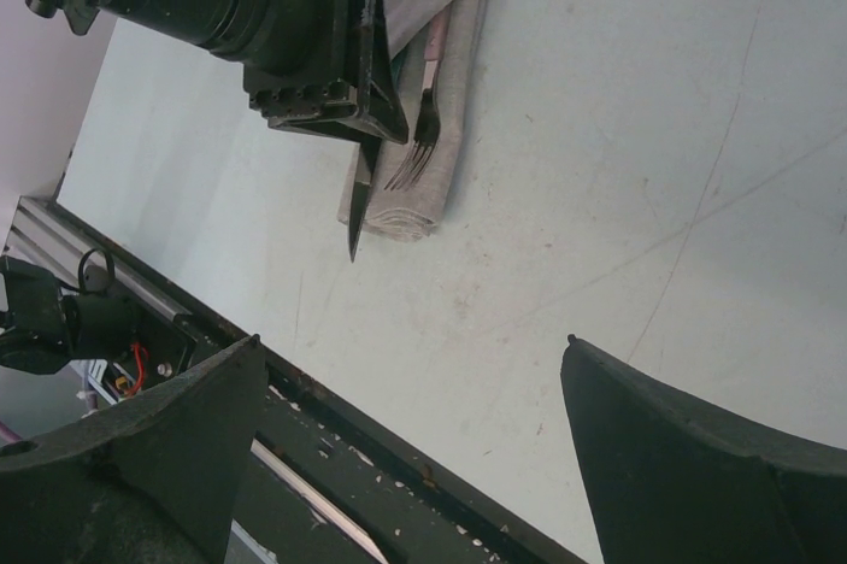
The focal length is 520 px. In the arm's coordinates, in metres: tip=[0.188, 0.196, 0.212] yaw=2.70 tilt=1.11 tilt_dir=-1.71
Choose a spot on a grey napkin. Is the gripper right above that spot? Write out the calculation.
Grey napkin: at (404, 211)
Where the gripper would land: (576, 354)
Error right in the image ~ -0.105 m
Error up in the image ~ 0.098 m
Image right, in the arm's axes = (cos(yaw), sin(yaw)) = (cos(2.70), sin(2.70)) = (-0.904, 0.427)
Image up, in the arm's axes = (-sin(yaw), cos(yaw)) = (-0.427, -0.904)
Move = error right * image right + error up * image up = -0.105 * (-0.904, 0.427) + 0.098 * (-0.427, -0.904) = (0.053, -0.133) m
Target = tip + move = (0.188, 0.196) + (0.053, -0.133) = (0.241, 0.063) m
Length of the move = sqrt(0.053**2 + (-0.133)**2) = 0.143 m
Lined up (within 0.02 m)? 0.143 >= 0.02, so no
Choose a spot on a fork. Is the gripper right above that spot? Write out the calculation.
Fork: at (429, 123)
Where the gripper would land: (576, 354)
Error right in the image ~ -0.090 m
Error up in the image ~ 0.163 m
Image right, in the arm's axes = (cos(yaw), sin(yaw)) = (cos(2.70), sin(2.70)) = (-0.904, 0.427)
Image up, in the arm's axes = (-sin(yaw), cos(yaw)) = (-0.427, -0.904)
Move = error right * image right + error up * image up = -0.090 * (-0.904, 0.427) + 0.163 * (-0.427, -0.904) = (0.012, -0.186) m
Target = tip + move = (0.188, 0.196) + (0.012, -0.186) = (0.200, 0.010) m
Length of the move = sqrt(0.012**2 + (-0.186)**2) = 0.186 m
Lined up (within 0.02 m)? 0.186 >= 0.02, so no
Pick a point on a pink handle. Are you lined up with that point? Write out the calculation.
Pink handle: at (440, 23)
Where the gripper would land: (576, 354)
Error right in the image ~ -0.078 m
Error up in the image ~ 0.233 m
Image right, in the arm's axes = (cos(yaw), sin(yaw)) = (cos(2.70), sin(2.70)) = (-0.904, 0.427)
Image up, in the arm's axes = (-sin(yaw), cos(yaw)) = (-0.427, -0.904)
Move = error right * image right + error up * image up = -0.078 * (-0.904, 0.427) + 0.233 * (-0.427, -0.904) = (-0.029, -0.244) m
Target = tip + move = (0.188, 0.196) + (-0.029, -0.244) = (0.159, -0.048) m
Length of the move = sqrt((-0.029)**2 + (-0.244)**2) = 0.246 m
Lined up (within 0.02 m)? 0.246 >= 0.02, so no
